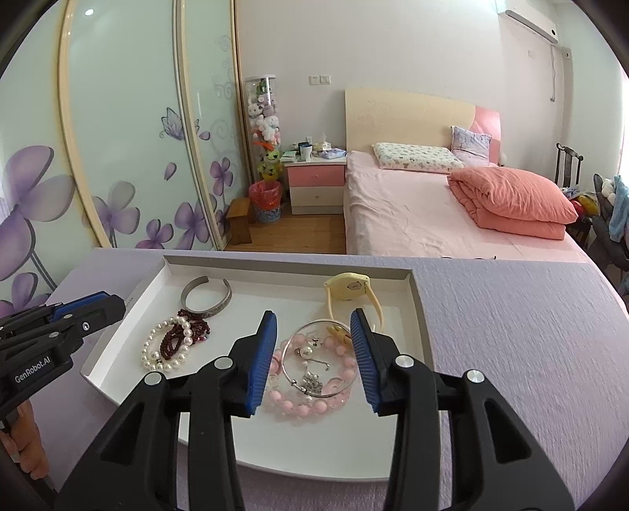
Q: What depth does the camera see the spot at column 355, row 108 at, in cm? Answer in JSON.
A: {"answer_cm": 167.8}
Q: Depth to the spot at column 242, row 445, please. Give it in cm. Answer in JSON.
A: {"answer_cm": 13.9}
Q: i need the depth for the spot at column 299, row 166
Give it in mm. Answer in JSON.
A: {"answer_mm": 1751}
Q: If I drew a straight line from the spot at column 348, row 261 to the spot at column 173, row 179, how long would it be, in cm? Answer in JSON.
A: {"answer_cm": 117.8}
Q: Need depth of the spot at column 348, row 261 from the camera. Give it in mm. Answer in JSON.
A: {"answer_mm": 322}
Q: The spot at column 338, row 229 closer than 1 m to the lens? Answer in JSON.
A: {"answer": false}
